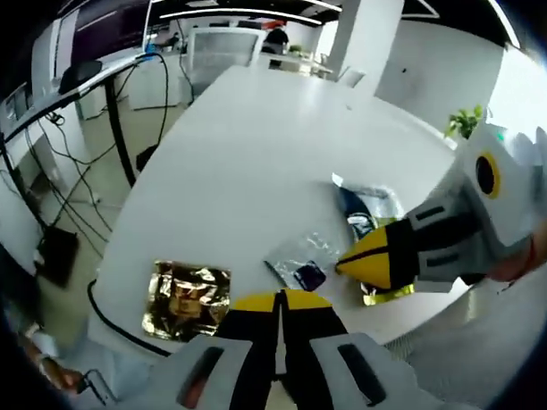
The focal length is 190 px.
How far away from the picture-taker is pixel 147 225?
149 millimetres

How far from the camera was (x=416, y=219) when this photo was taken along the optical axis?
12.0 centimetres

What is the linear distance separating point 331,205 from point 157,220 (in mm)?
181

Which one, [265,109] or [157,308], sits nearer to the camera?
[157,308]

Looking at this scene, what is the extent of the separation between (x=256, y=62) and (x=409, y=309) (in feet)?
4.266

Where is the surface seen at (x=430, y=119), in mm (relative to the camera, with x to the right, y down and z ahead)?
(2369, -1302, 1911)

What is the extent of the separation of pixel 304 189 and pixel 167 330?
193 mm

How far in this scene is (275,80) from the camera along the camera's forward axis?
2.056ft

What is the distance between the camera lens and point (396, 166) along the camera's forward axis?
31.2 cm

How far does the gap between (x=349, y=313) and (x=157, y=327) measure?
14.9 cm

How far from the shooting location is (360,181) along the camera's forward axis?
247 mm

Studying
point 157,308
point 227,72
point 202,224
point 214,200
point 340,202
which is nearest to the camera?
point 157,308

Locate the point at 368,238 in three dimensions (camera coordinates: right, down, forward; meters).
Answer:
(0.078, 0.027, 0.141)

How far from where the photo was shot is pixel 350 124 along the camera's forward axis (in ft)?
1.339

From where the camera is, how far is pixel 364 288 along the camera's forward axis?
0.141 metres

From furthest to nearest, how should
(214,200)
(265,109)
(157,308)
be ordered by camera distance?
1. (265,109)
2. (214,200)
3. (157,308)

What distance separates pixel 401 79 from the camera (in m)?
2.216

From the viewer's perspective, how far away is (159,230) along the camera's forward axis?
0.489 feet

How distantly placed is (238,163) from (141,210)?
126mm

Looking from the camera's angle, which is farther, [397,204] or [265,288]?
[397,204]

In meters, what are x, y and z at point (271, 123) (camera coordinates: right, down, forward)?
(-0.005, -0.145, 0.318)

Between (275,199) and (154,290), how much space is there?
0.144 metres

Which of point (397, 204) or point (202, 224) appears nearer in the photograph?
point (202, 224)
